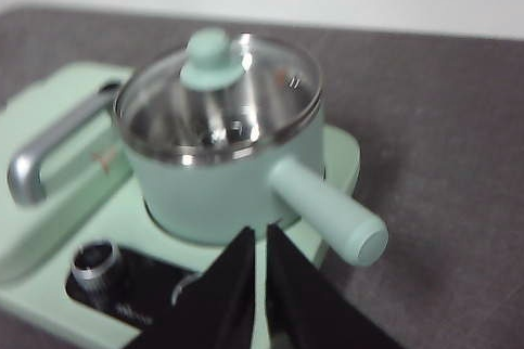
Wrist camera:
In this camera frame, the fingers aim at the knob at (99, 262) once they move down.
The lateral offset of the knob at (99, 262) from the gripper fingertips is 4.3 in left.
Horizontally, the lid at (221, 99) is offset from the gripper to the left.
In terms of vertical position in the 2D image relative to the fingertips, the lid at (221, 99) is further up.
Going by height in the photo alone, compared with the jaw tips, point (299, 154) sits higher.
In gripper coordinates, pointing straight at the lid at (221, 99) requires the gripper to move down.
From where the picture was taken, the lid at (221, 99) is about 13.9 in away.
